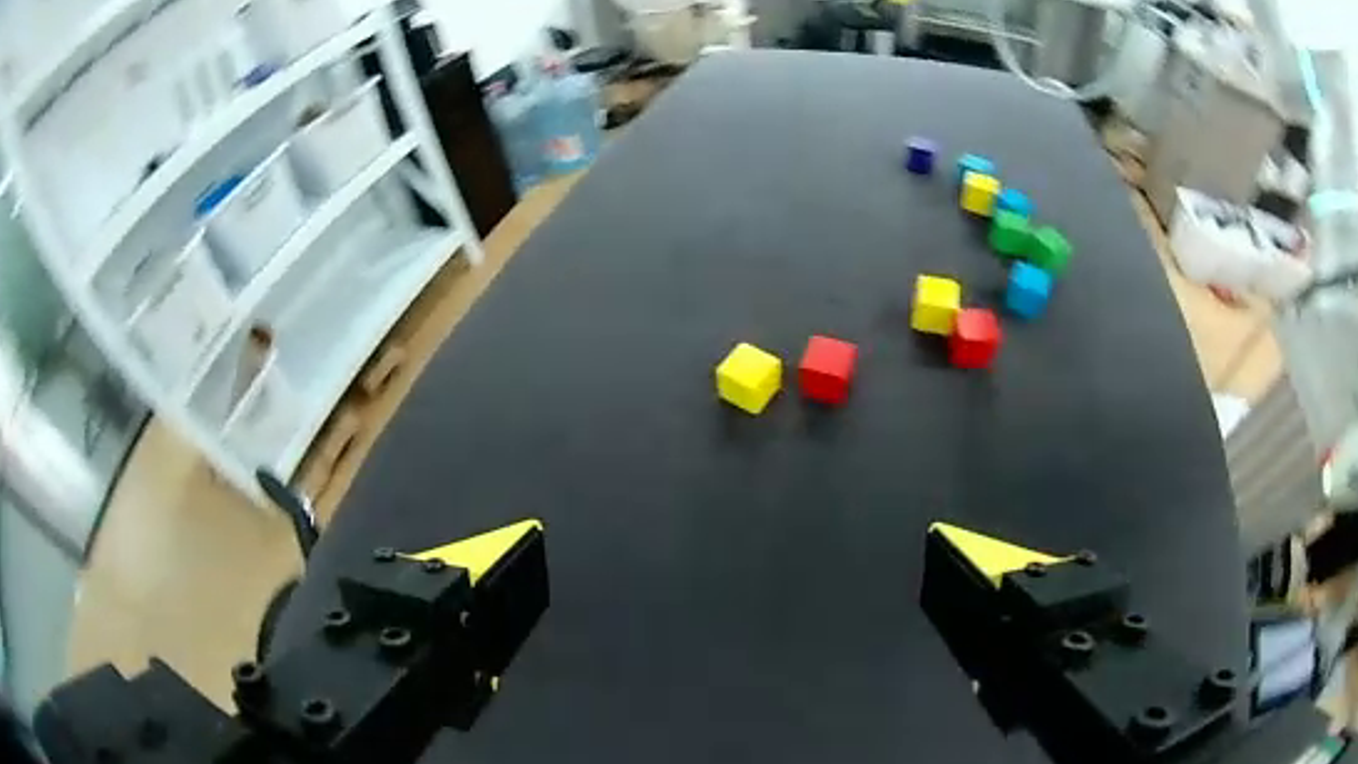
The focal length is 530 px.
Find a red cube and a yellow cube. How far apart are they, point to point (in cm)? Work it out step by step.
Red cube: at (826, 364), depth ≈ 34.2 cm
Yellow cube: at (749, 372), depth ≈ 34.4 cm
Difference in the image plane ≈ 5.1 cm
Depth difference = 34.4 - 34.2 = 0.2 cm
Distance = √(difference in the image plane² + depth difference²) = √(5.1² + 0.2²) = 5.1 cm
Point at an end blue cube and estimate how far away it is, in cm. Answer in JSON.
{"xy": [921, 153], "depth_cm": 53.2}
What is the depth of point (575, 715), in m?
0.225
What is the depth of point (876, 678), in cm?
22.9
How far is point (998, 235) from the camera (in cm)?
43.6
